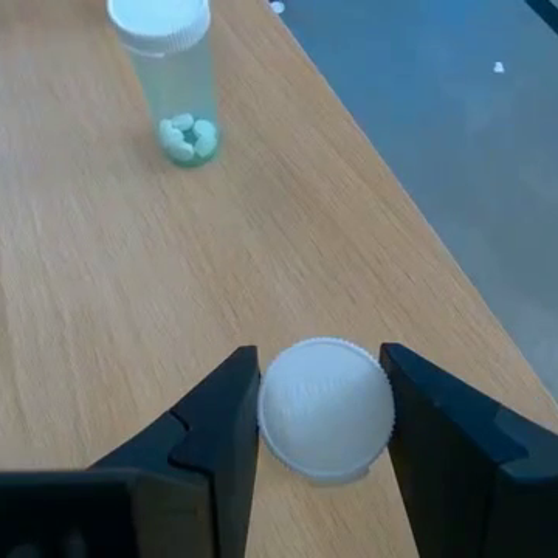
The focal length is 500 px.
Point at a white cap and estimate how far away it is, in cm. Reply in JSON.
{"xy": [326, 397], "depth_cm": 9.6}
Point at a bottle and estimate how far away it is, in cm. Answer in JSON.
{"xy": [161, 25], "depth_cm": 12.6}
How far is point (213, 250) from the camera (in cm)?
16.8
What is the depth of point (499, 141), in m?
1.383
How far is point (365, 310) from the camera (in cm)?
16.2
